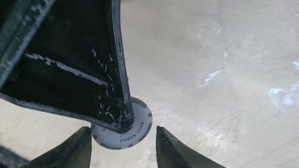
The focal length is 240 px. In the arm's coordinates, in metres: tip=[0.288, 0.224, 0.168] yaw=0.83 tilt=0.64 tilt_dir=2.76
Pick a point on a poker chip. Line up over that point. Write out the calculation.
Poker chip: pixel (129, 134)
Going straight down, the gripper lands at: (156, 87)
Offset right in the picture ≈ 0.004 m
Offset up in the picture ≈ -0.001 m
Picture right, in the arm's axes = (cos(yaw), sin(yaw)) = (cos(0.83), sin(0.83)) = (0.675, 0.738)
Picture up, in the arm's axes = (-sin(yaw), cos(yaw)) = (-0.738, 0.675)
Move = offset right × picture right + offset up × picture up = 0.004 × (0.675, 0.738) + (-0.001) × (-0.738, 0.675) = (0.003, 0.002) m
New position = tip + move = (0.288, 0.224) + (0.003, 0.002) = (0.291, 0.226) m
Length of the move = √(0.003² + 0.002²) = 0.004 m
Lined up before the move (within 0.02 m)? 0.004 < 0.02, so yes
